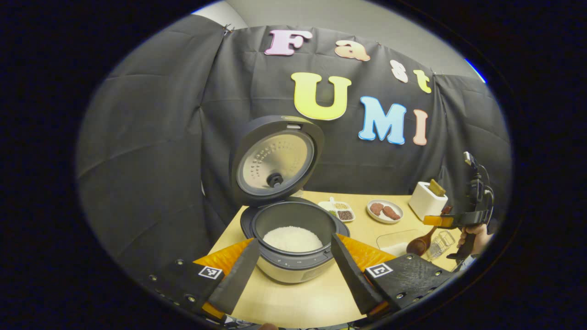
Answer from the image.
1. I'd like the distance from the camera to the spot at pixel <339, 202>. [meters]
0.750m from the camera.
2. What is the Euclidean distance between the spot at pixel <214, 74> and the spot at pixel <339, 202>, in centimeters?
Estimated: 117.6cm.
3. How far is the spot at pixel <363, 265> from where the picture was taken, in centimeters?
It's about 7.2cm away.
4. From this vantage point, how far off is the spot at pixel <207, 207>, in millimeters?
About 856mm.
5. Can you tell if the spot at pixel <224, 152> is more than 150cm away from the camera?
no
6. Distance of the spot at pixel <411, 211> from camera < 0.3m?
no
